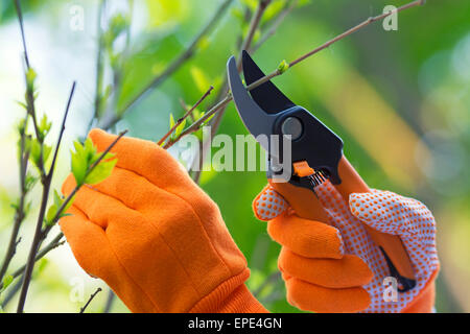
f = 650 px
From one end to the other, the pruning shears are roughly 203 mm.
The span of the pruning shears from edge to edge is 56 mm.
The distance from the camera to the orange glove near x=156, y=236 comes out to 415 mm.
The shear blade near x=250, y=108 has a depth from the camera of 434 mm.
